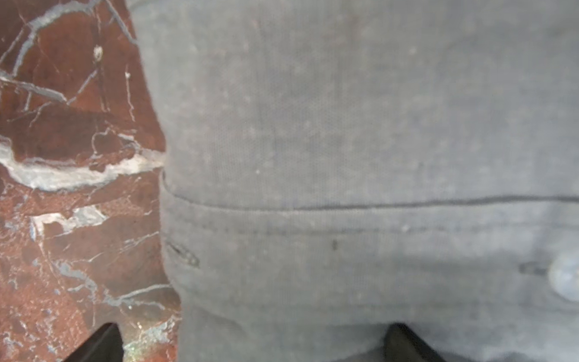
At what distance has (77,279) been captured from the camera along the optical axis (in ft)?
0.369

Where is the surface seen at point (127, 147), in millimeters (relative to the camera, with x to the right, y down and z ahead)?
(-60, -11, 101)

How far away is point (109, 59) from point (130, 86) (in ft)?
0.038

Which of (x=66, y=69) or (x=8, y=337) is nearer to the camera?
(x=66, y=69)

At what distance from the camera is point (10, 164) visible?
0.104 metres

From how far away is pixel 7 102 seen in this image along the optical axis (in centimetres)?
10.0

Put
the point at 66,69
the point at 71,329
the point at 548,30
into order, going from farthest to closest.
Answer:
the point at 71,329 → the point at 66,69 → the point at 548,30

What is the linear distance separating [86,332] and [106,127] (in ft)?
0.277

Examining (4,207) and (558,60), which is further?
(4,207)

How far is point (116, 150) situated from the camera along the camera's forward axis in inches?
3.98

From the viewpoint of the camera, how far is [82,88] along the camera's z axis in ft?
0.319

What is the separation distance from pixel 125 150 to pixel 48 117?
34 millimetres

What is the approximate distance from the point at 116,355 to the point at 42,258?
0.193 ft

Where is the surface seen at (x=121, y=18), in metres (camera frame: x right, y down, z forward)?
(-0.058, -0.052, 0.092)

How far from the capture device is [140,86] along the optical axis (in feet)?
0.315

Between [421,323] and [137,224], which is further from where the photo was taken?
[137,224]

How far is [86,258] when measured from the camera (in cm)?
11.0

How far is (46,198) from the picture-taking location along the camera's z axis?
10.6 centimetres

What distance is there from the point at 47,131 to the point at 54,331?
83 millimetres

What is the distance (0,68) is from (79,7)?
0.041 m

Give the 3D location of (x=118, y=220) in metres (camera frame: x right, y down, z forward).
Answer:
(-0.067, 0.014, 0.106)

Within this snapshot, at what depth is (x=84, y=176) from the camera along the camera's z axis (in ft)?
0.340

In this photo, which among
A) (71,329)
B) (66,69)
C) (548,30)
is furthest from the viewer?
(71,329)
